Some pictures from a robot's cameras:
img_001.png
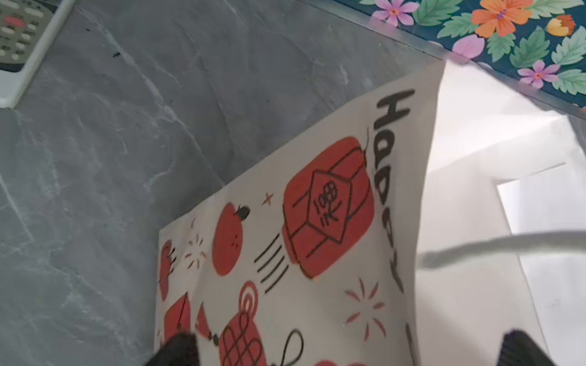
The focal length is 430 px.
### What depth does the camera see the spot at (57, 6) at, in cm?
38.7

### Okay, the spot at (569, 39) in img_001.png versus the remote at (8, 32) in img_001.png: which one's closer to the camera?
remote at (8, 32) in img_001.png

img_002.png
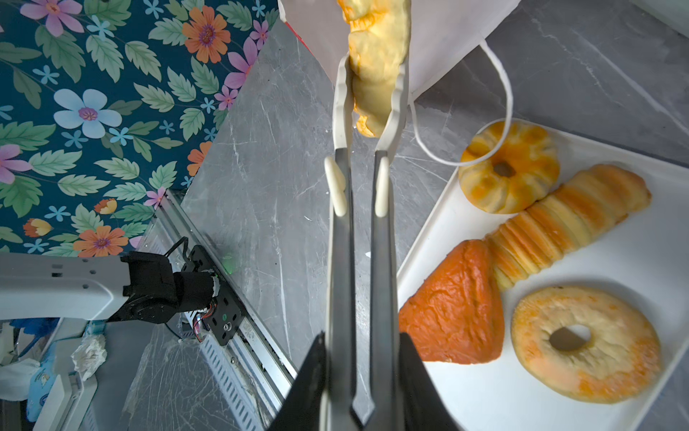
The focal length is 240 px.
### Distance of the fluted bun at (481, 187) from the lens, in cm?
24.1

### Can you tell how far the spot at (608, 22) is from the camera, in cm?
26.5

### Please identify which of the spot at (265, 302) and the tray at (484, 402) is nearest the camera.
tray at (484, 402)

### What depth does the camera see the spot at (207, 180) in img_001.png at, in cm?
39.9

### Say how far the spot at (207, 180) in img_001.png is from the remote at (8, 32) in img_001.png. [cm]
19.4

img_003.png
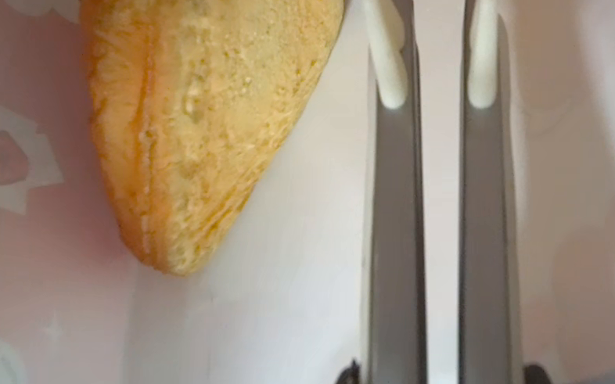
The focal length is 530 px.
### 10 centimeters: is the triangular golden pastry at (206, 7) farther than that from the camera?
yes

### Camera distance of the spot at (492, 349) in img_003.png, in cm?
8.1

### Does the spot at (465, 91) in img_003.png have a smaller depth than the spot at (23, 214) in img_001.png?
yes

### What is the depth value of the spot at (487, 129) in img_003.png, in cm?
8.9

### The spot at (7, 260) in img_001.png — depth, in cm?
34.5

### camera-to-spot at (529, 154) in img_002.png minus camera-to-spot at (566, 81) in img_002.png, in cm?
-4.0

